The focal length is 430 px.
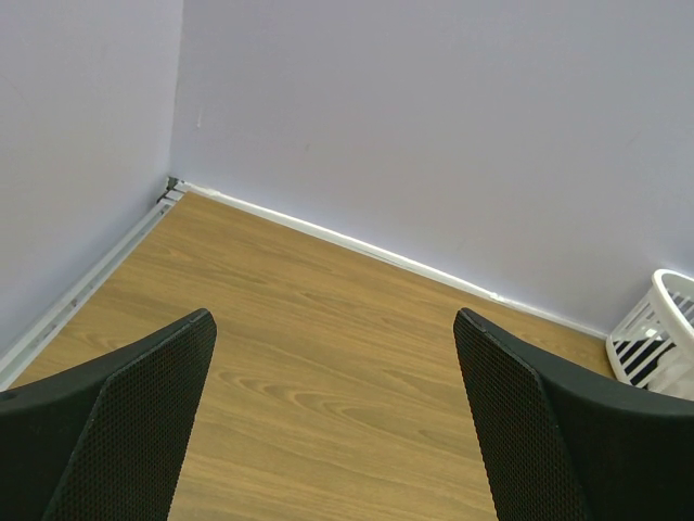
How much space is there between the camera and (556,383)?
0.082m

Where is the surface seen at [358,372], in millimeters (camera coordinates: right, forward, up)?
(11, 530, -134)

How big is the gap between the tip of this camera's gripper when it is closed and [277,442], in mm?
327

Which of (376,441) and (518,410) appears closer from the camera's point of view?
(518,410)

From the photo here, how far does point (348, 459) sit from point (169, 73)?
1.858ft

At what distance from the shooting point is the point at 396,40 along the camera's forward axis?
22.33 inches

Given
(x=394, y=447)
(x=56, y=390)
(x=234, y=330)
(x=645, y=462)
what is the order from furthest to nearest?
(x=234, y=330)
(x=394, y=447)
(x=56, y=390)
(x=645, y=462)

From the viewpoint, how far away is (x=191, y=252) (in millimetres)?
591

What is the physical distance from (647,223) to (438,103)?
39.3cm

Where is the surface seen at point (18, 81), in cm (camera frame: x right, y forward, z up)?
(-27.5, 34.9, 15.2)

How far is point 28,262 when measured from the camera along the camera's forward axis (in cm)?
43.5

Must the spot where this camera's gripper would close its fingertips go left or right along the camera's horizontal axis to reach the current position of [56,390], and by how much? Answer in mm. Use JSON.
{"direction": "left", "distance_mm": 50}

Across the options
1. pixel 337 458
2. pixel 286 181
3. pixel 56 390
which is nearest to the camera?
pixel 56 390

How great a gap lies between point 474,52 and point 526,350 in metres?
0.568

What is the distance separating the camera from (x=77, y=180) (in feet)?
1.554

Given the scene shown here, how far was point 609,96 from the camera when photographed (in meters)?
0.575

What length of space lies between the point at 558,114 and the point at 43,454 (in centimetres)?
67.7

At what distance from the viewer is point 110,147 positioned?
1.692ft

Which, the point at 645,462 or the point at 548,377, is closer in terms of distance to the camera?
the point at 645,462

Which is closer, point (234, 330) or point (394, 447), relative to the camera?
point (394, 447)

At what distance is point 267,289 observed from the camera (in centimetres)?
58.7

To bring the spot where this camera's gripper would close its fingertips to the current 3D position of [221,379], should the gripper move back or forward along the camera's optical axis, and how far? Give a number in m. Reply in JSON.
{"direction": "forward", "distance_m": 0.310}

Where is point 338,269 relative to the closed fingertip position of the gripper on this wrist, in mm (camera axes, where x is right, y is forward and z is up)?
(-11, 523, 12)

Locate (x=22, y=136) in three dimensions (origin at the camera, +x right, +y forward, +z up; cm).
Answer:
(-28.9, 37.1, 11.4)

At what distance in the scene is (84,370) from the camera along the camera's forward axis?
0.093m

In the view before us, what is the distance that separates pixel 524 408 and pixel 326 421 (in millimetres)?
402

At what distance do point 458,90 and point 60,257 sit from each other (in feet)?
1.815
